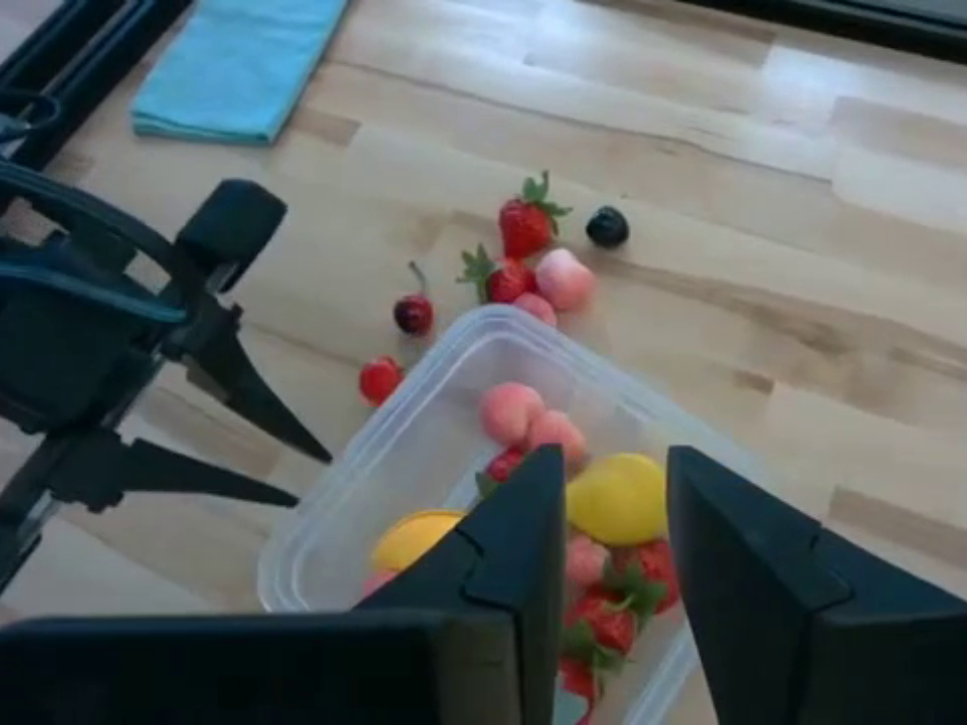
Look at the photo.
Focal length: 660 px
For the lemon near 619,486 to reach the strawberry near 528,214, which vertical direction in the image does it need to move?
up
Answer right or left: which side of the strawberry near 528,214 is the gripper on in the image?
right
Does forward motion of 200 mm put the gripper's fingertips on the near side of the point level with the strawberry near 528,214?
Yes.
